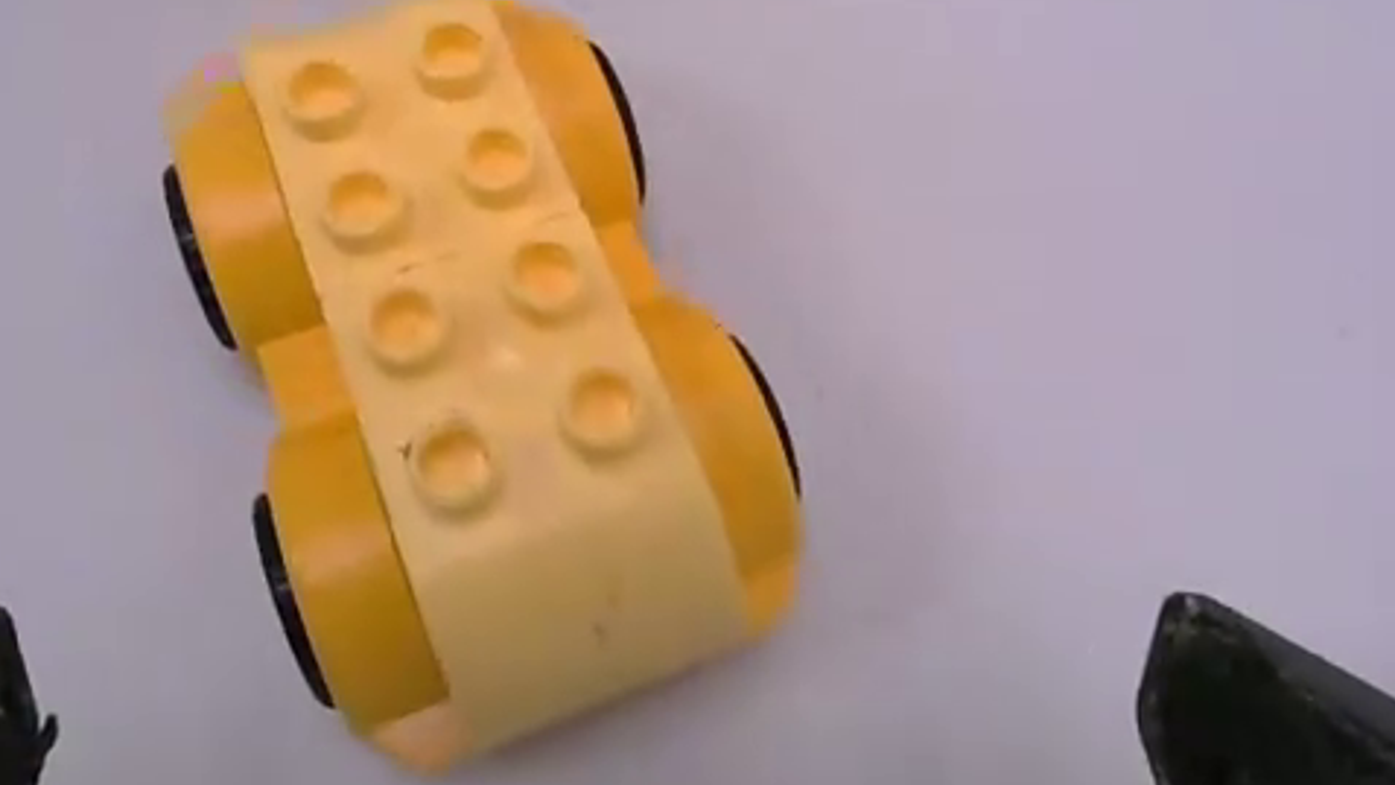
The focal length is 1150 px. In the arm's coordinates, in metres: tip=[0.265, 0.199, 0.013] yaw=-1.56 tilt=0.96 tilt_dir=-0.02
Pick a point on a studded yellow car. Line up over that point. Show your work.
Studded yellow car: pixel (488, 377)
Spot straight below the gripper: (582, 708)
Gap right in the image: about -0.010 m
Gap up in the image: about 0.031 m
Image right, in the arm's axes = (cos(yaw), sin(yaw)) = (cos(-1.56), sin(-1.56)) = (0.011, -1.000)
Image up, in the arm's axes = (-sin(yaw), cos(yaw)) = (1.000, 0.011)
Move = gap right * image right + gap up * image up = -0.010 * (0.011, -1.000) + 0.031 * (1.000, 0.011) = (0.031, 0.010) m
Target = tip + move = (0.265, 0.199) + (0.031, 0.010) = (0.296, 0.209) m
Length of the move = sqrt(0.031^2 + 0.010^2) = 0.033 m
Already lined up (within 0.02 m)? 0.033 >= 0.02, so no
